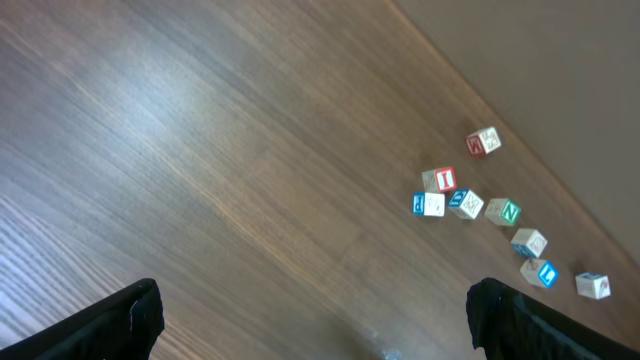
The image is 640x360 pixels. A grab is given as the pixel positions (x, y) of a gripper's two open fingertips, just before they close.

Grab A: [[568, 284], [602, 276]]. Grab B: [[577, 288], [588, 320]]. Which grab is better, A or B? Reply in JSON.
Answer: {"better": "A", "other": "finger_hits_object"}

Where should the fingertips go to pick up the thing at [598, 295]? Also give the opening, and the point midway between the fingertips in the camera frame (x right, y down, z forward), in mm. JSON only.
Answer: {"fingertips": [[580, 263], [590, 303]], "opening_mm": 65, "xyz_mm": [428, 166, 520]}

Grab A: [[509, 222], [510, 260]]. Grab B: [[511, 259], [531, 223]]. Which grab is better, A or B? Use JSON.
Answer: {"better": "B", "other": "slips"}

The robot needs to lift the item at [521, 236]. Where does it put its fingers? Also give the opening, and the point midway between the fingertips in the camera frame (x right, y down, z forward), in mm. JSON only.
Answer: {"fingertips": [[516, 257], [529, 226]], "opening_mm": 54, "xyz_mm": [308, 94, 494]}

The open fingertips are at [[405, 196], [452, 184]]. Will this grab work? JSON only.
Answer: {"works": true}

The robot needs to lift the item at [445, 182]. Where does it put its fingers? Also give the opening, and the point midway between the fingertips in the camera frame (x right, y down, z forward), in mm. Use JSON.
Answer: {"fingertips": [[417, 219], [439, 164]], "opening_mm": 88, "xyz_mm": [150, 14, 456]}

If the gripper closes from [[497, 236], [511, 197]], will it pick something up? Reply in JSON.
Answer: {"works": true}

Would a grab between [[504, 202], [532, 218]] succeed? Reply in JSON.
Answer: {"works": false, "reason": "finger_hits_object"}

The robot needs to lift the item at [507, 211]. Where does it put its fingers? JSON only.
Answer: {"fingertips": [[499, 191], [504, 231]]}

